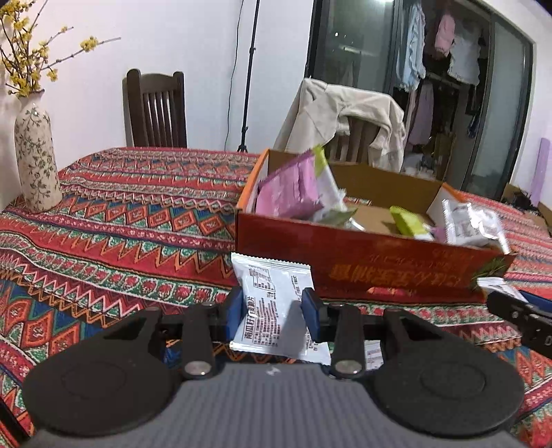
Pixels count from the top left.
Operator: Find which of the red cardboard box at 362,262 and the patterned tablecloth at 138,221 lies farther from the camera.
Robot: patterned tablecloth
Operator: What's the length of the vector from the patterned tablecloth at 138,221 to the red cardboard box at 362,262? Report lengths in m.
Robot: 0.271
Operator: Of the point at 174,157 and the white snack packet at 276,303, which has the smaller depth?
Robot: white snack packet at 276,303
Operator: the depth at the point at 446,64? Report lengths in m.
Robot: 2.017
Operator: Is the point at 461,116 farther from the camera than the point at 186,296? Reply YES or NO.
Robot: YES
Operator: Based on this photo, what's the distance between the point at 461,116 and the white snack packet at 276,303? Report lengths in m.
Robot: 4.205
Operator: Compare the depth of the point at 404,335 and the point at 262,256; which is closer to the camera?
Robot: point at 404,335
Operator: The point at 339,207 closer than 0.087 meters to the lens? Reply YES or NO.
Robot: NO
